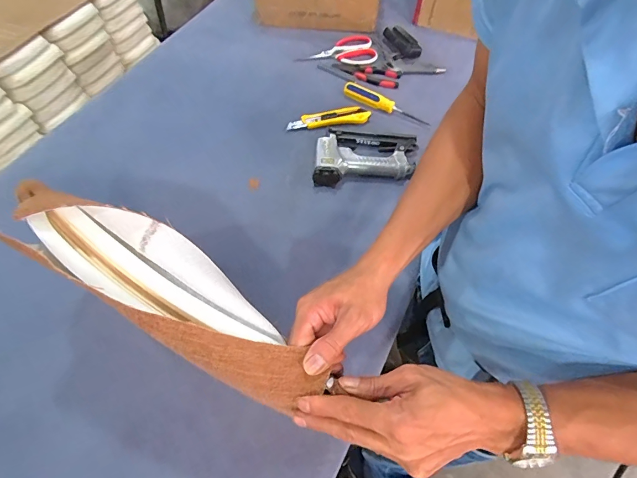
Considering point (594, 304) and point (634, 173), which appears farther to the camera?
point (594, 304)

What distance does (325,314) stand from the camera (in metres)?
0.346

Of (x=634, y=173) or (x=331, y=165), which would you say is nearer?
(x=634, y=173)

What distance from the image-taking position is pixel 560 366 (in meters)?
0.330

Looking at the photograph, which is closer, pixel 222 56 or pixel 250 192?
pixel 250 192

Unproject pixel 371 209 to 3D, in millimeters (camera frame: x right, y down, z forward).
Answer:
(95, -52, 663)

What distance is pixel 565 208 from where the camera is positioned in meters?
0.247

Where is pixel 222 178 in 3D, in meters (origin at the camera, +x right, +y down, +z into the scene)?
(-0.176, -0.111, 0.698)

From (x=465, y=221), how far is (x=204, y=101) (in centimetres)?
63.4

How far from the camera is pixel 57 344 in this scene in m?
0.526

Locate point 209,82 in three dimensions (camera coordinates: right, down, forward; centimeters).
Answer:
(-23.8, -34.3, 84.2)

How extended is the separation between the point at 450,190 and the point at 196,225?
1.361ft

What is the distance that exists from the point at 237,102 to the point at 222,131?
0.093 m

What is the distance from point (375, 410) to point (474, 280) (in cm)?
16.2

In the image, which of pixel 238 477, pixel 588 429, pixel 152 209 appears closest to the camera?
pixel 588 429

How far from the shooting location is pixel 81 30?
140.3cm

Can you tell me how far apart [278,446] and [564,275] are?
0.392 meters

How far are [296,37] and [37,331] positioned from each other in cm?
80.7

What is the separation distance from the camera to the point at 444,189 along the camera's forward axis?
38.4 centimetres

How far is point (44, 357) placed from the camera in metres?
0.520

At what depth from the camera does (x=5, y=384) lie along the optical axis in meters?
0.501

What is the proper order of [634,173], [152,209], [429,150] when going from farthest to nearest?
[152,209] > [429,150] > [634,173]

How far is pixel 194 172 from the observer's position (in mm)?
700
